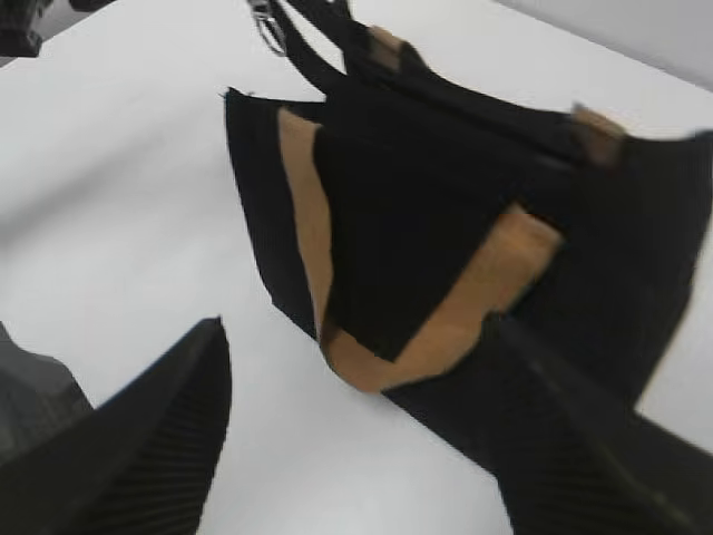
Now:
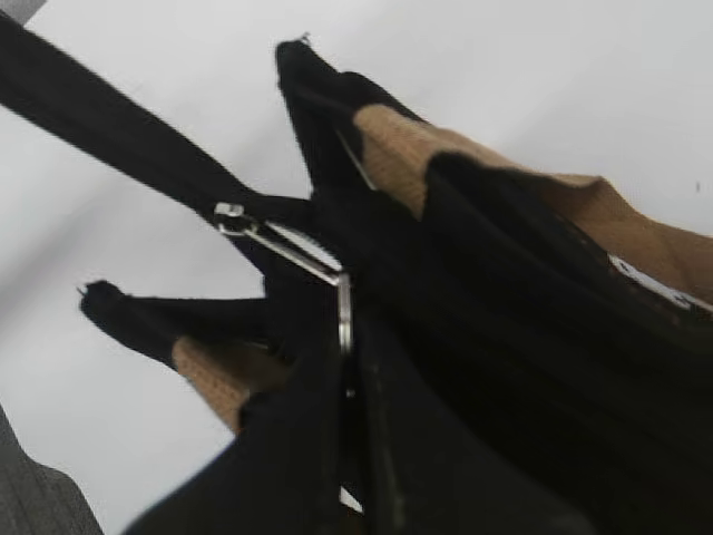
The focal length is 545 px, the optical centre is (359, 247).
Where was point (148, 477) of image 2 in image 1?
[143, 347]
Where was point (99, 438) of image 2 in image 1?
[99, 322]
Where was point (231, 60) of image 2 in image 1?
[244, 77]
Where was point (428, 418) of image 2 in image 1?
on the gripper
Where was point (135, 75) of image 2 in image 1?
[163, 79]
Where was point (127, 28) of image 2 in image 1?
[160, 49]
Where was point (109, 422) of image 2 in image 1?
[111, 310]
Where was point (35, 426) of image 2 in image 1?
[35, 316]
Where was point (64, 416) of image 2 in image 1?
[66, 307]
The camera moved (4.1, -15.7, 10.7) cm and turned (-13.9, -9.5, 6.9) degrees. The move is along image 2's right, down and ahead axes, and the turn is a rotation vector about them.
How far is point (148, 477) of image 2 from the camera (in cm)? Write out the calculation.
Match in image 1: (143, 347)
Lens distortion: small
With the camera's turn undone = (143, 347) rotated by (13.9, 9.5, -6.9) degrees = (250, 230)
Parallax in y = 230 − 477 = -247 px
Pixels from centre = 230 − 247 = -17 px
Depth = (focal length × move down − pixels from centre × move ahead) / parallax = (545 × (-15.7) − (-17) × 10.7) / (-247) = (-8556.5 − (-181.9)) / (-247) = -8374.6 / (-247) = 33.9 cm
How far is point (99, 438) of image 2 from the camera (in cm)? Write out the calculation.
Match in image 1: (99, 322)
Lens distortion: small
With the camera's turn undone = (99, 322) rotated by (13.9, 9.5, -6.9) degrees = (207, 212)
Parallax in y = 212 − 438 = -226 px
Pixels from centre = 212 − 247 = -35 px
Depth = (focal length × move down − pixels from centre × move ahead) / parallax = (545 × (-15.7) − (-35) × 10.7) / (-226) = (-8556.5 − (-374.5)) / (-226) = -8182 / (-226) = 36.2 cm
